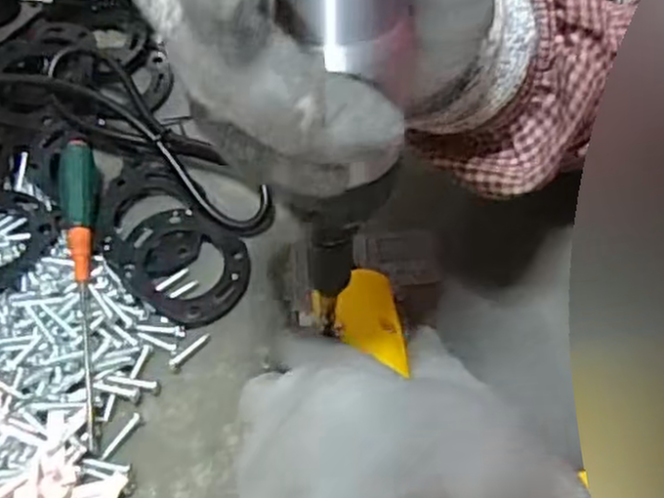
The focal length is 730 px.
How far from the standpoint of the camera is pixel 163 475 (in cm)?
29.5

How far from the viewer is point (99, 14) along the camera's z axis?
42.1 cm

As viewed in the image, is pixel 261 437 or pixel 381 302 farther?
pixel 381 302

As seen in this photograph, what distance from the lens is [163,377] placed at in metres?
0.317

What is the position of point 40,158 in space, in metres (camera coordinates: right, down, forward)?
(-0.147, -0.046, 0.364)

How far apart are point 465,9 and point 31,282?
236 millimetres

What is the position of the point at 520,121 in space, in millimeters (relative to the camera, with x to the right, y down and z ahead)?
(69, -47, 270)

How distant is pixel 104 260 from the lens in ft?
1.113

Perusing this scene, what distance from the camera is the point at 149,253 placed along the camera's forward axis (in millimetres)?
341

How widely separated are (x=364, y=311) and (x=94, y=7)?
0.845ft

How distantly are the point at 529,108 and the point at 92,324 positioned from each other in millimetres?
206

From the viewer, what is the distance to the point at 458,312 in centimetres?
32.7

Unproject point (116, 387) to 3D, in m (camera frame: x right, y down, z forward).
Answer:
(-0.092, 0.059, 0.310)

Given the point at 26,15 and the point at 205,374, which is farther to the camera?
the point at 26,15

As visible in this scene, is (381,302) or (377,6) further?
(381,302)

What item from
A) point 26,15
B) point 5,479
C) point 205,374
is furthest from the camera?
point 26,15

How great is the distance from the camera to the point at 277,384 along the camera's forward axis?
25.2cm

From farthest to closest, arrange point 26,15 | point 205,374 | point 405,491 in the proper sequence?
point 26,15
point 205,374
point 405,491

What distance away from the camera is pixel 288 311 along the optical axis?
329mm

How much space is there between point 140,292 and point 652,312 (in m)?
0.228

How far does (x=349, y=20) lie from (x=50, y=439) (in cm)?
21.7

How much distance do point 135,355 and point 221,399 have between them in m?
0.042

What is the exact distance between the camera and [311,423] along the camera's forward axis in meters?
0.224
